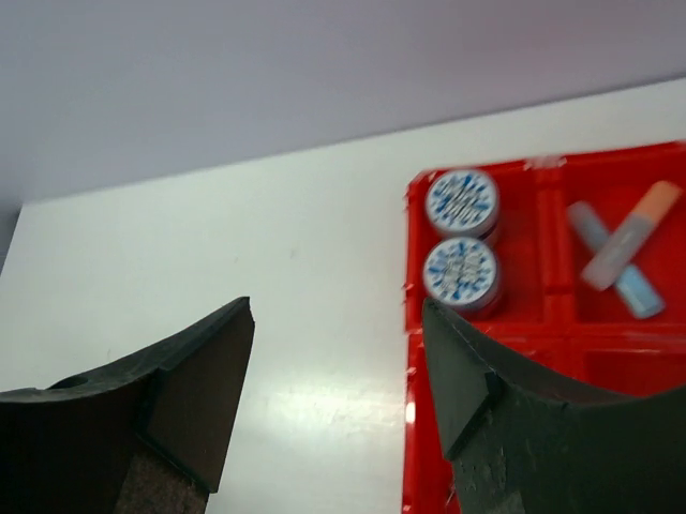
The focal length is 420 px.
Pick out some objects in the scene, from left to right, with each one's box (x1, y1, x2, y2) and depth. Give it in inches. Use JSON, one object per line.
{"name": "red plastic organizer tray", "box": [403, 142, 686, 514], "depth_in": 12.4}
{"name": "round white container", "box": [422, 237, 502, 313], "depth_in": 14.0}
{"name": "round white container", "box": [426, 169, 499, 244], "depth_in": 14.8}
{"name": "gray and blue tube", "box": [567, 201, 665, 319], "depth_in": 13.9}

